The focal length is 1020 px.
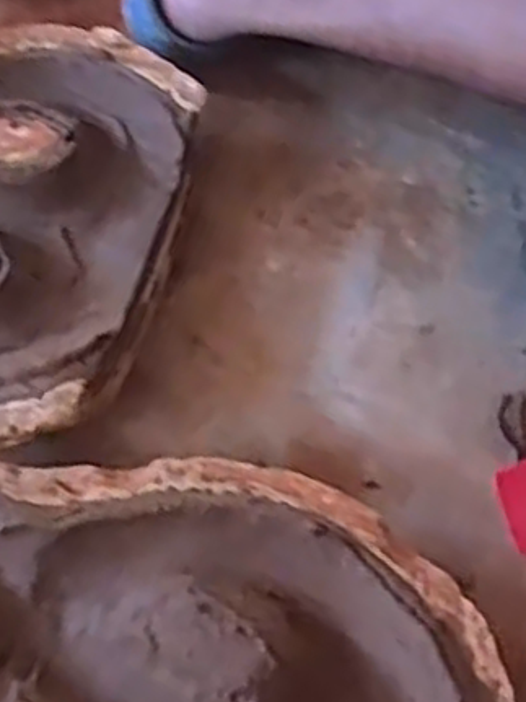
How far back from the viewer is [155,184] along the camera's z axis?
58.7 cm

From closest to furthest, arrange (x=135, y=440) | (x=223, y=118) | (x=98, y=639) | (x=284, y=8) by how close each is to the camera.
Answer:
(x=98, y=639), (x=135, y=440), (x=284, y=8), (x=223, y=118)

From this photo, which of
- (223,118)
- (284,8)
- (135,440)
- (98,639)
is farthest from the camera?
(223,118)

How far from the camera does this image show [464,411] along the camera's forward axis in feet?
1.893

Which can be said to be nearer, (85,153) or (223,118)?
(85,153)

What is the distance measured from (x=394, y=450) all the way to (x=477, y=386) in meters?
0.062

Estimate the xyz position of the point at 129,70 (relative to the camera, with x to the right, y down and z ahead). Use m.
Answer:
(-0.081, -0.170, 0.606)

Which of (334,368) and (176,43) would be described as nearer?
(334,368)

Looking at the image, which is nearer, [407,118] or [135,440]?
[135,440]

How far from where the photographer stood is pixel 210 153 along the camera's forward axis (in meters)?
0.658

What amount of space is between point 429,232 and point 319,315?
0.099 metres

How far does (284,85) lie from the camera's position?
0.695 m

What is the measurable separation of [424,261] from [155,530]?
0.834ft

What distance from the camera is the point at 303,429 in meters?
0.567

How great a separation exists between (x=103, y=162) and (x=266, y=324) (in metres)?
0.135

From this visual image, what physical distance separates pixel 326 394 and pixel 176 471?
0.119m

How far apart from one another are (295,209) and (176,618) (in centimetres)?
28.9

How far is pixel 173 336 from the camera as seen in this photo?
593 millimetres

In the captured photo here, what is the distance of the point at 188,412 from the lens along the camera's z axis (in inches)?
22.20

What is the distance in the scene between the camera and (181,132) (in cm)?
58.6

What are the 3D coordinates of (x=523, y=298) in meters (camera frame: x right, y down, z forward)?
(0.157, -0.032, 0.622)

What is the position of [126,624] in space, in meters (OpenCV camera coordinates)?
(-0.059, 0.116, 0.453)

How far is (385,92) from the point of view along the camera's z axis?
699 millimetres
